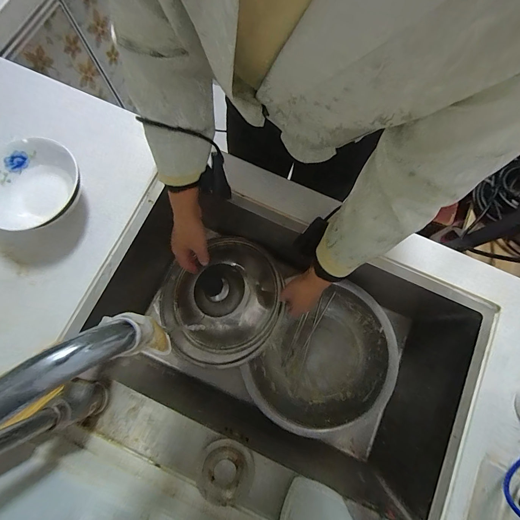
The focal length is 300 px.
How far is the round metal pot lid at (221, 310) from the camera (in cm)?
65.6
